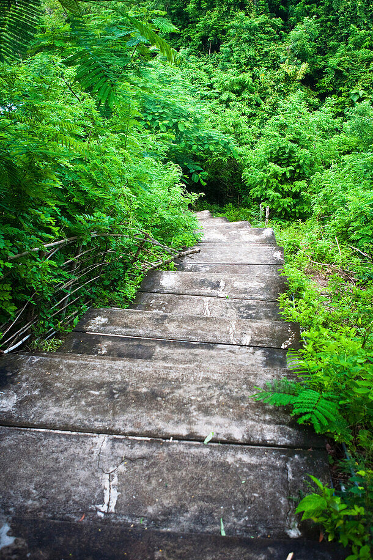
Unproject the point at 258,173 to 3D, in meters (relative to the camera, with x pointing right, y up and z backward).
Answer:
(1.79, 2.62, -8.40)

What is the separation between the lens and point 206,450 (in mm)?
1536

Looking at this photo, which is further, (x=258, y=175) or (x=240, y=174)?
(x=240, y=174)

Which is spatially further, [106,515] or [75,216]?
[75,216]

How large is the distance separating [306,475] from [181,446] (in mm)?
538

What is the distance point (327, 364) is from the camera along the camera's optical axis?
6.11 feet

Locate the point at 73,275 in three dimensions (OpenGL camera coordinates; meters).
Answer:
(-1.00, 0.04, -3.03)

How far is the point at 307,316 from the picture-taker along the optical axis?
3.11 meters

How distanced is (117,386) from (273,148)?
308 inches

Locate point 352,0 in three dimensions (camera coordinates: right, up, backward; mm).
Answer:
(6829, 11484, -13917)

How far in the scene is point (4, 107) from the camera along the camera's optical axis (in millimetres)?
2530

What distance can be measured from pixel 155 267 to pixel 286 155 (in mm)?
5155

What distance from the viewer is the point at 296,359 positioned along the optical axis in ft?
7.38

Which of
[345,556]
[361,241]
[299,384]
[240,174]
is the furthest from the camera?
[240,174]

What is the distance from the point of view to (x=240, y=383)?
1944 millimetres

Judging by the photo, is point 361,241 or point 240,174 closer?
point 361,241

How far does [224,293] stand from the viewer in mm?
3987

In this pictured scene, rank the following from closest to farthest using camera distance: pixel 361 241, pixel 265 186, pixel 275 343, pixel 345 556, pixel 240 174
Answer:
pixel 345 556 < pixel 275 343 < pixel 361 241 < pixel 265 186 < pixel 240 174

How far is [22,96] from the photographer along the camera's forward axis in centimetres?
259

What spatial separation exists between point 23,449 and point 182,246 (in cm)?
458

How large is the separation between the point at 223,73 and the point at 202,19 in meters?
3.27

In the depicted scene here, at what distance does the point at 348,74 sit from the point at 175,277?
14134mm

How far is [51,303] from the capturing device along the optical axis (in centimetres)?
277
